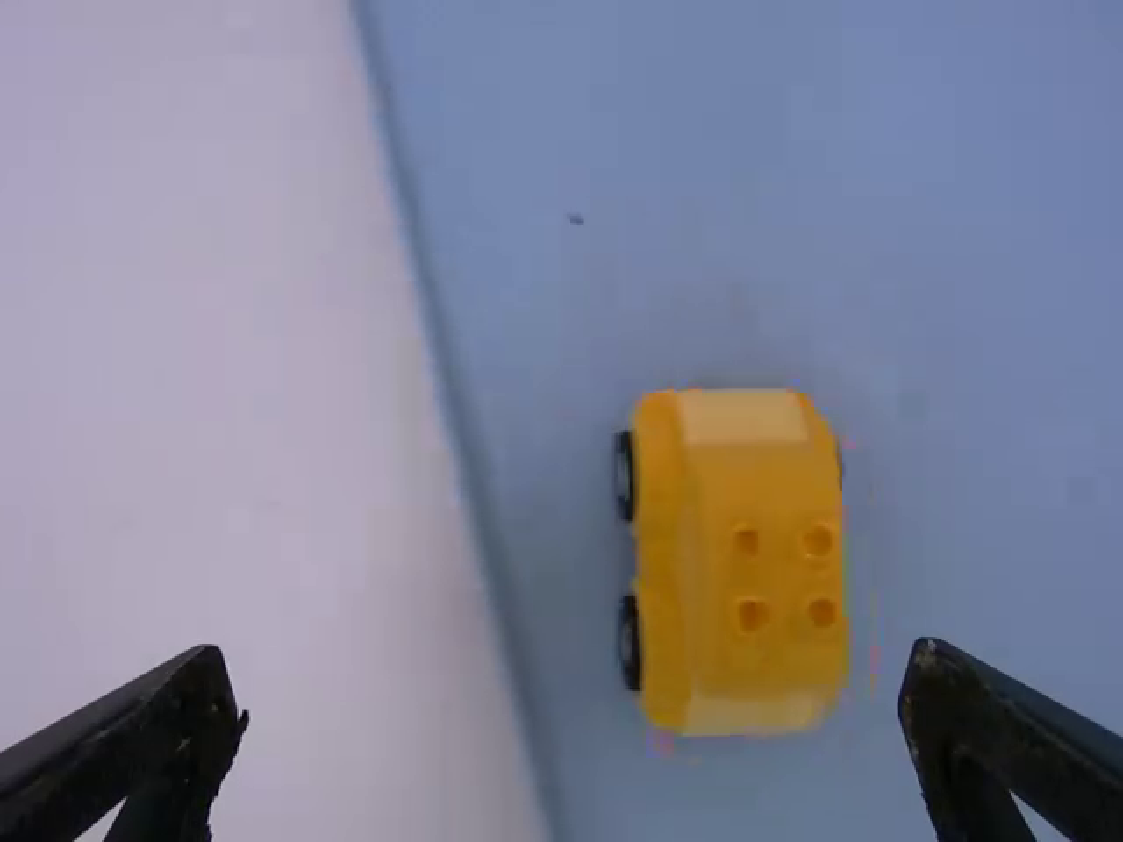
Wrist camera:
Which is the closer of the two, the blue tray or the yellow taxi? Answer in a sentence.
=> That's the yellow taxi.
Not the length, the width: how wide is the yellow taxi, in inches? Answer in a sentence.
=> I'd estimate 2.1 inches.
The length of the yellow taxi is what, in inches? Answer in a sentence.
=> It measures roughly 3.5 inches.
